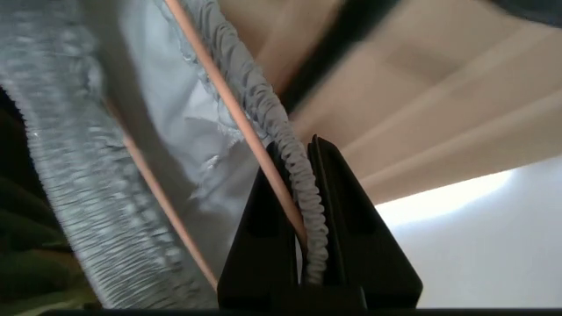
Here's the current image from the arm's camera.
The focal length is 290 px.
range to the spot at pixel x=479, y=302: 797 mm.
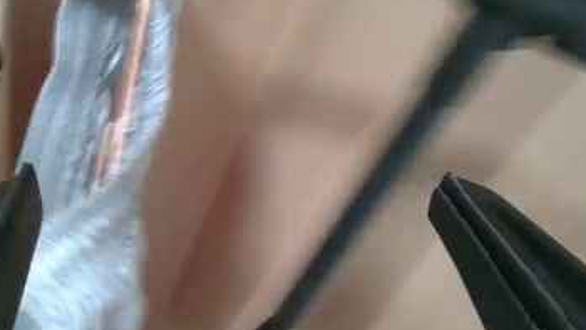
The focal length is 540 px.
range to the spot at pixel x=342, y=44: 585 mm.
